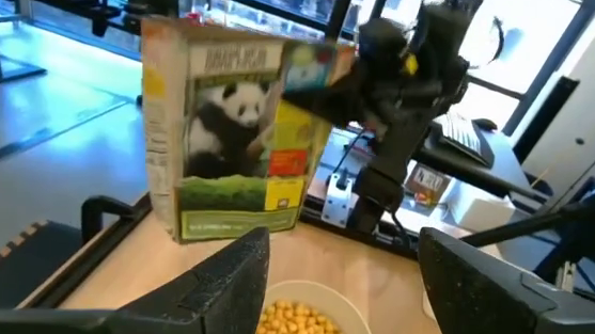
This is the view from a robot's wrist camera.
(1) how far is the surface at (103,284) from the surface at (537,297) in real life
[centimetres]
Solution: 50 centimetres
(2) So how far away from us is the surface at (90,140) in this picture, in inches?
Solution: 89 inches
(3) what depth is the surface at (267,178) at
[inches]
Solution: 16 inches
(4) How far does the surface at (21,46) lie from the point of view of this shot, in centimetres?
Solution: 314 centimetres
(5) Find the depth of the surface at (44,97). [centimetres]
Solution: 254 centimetres
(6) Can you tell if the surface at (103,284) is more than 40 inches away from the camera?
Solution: no
